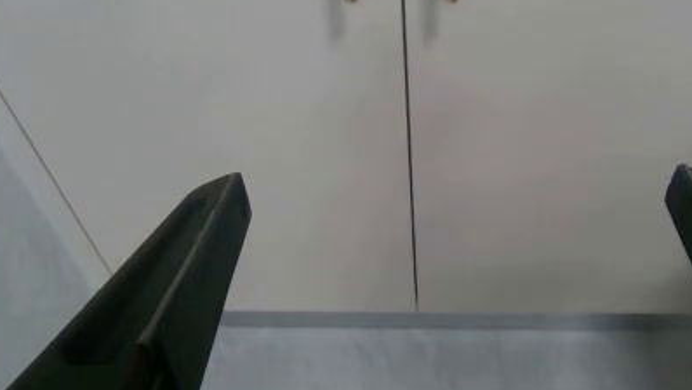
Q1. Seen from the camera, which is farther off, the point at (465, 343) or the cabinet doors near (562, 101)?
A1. point at (465, 343)

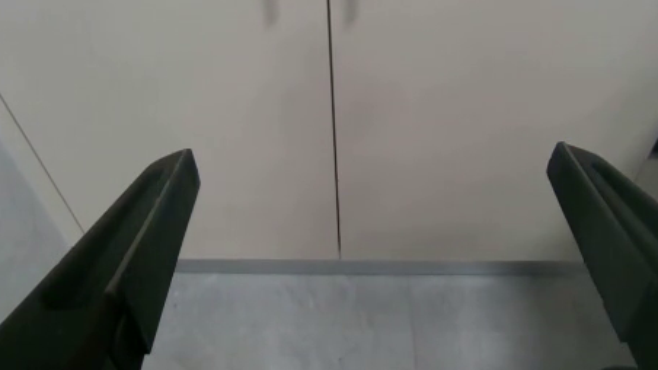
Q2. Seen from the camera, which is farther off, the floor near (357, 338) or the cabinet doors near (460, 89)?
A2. floor

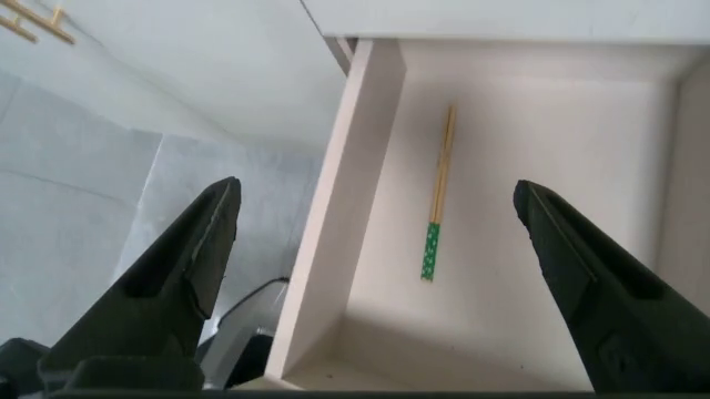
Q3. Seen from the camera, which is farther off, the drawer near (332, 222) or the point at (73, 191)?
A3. point at (73, 191)

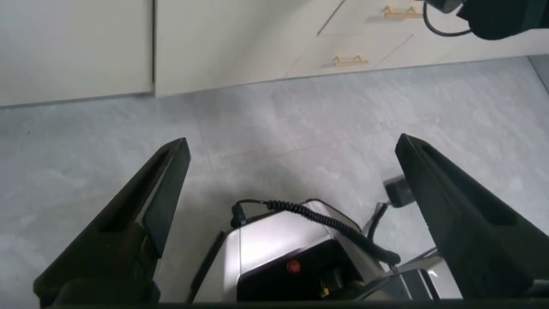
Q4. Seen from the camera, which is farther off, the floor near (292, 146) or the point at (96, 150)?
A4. floor near (292, 146)

